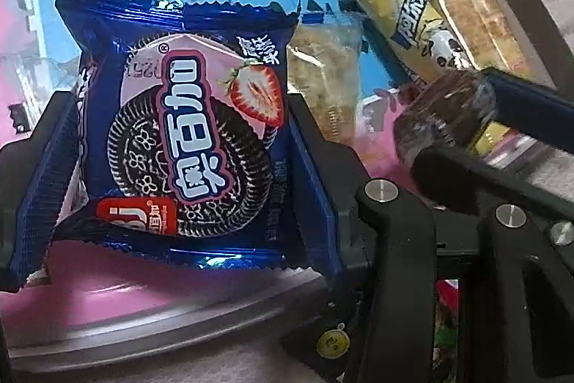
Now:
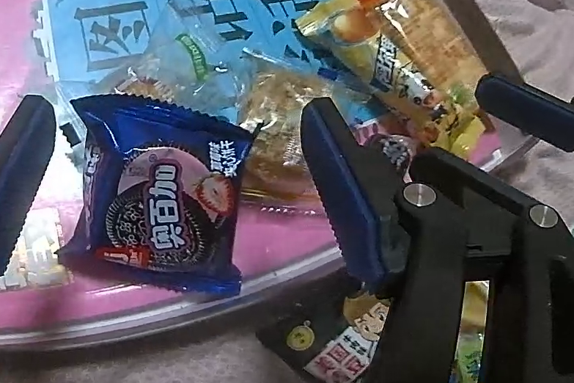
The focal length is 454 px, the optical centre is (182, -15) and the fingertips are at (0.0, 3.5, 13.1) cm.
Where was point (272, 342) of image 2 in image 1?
[299, 350]
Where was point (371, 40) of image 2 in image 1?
out of view
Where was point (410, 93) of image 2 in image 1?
[433, 52]
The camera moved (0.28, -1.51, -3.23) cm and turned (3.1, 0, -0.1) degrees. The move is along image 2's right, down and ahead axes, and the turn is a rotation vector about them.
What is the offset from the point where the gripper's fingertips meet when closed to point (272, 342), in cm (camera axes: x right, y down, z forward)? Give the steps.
In image 1: (299, 350)
Lens distortion: too large to triangulate
Estimated depth ≈ 13.6 cm
Right of the camera ≈ 3.6 cm
Down from the camera ≈ 14.1 cm
Offset = (right, down, depth) - fingertips = (3.6, 14.1, 13.6) - (0.0, 3.5, 13.1) = (3.6, 10.6, 0.5) cm
Between the fingers? no
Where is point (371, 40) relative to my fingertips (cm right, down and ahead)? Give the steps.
In image 1: out of view, so can't triangulate
Estimated depth ≈ 20.9 cm
Right of the camera ≈ 9.3 cm
Down from the camera ≈ 2.7 cm
Offset = (right, down, depth) - fingertips = (9.3, 2.7, 20.9) - (0.0, 3.5, 13.1) = (9.3, -0.8, 7.8) cm
Between the fingers? no
